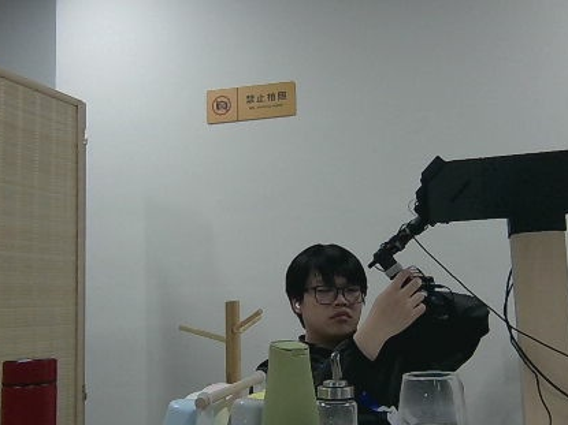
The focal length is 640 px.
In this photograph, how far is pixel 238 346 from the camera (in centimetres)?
104.0

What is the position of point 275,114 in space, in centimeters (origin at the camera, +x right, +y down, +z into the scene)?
(-3.4, -42.3, 275.6)

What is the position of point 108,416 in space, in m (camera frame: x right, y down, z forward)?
(-0.749, 0.874, 2.735)

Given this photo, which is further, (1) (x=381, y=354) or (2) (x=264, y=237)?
(2) (x=264, y=237)

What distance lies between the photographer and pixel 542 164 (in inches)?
46.33

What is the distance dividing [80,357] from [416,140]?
4.969 feet

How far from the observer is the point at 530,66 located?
98.78 inches

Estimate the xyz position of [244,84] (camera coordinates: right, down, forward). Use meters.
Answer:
(-0.172, -0.562, 2.815)

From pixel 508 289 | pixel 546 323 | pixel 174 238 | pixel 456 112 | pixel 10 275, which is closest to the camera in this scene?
pixel 546 323

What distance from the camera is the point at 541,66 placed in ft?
8.194

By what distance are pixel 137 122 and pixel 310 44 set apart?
2.787ft

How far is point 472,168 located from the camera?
1214mm

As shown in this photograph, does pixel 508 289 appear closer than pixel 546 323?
No

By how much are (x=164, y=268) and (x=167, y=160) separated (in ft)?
1.573

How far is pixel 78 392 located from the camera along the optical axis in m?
1.929

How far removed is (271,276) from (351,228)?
388mm

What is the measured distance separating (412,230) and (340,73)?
154.6cm

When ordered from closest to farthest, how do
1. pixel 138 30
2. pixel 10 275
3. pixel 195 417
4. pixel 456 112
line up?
pixel 195 417, pixel 10 275, pixel 456 112, pixel 138 30

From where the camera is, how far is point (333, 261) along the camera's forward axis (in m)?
1.487

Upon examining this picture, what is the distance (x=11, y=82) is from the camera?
72.56 inches

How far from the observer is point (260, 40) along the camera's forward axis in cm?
282.8

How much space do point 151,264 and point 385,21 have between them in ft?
4.743

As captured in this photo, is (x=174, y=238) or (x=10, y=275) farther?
(x=174, y=238)
